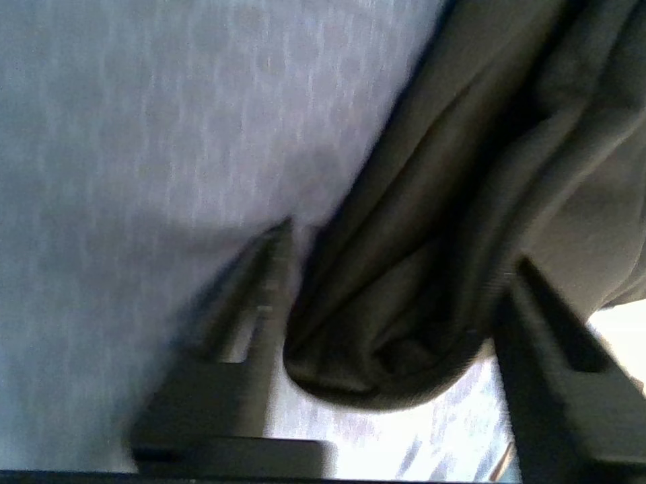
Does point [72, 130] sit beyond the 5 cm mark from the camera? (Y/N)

Y.

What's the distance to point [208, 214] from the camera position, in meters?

0.097 m.

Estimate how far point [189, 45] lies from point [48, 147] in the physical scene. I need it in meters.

My estimate is 0.030 m.

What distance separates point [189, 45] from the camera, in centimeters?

About 8.0 cm from the camera.

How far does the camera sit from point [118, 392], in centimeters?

About 9.9 cm from the camera.

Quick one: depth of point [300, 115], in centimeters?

The depth is 10.2 cm.

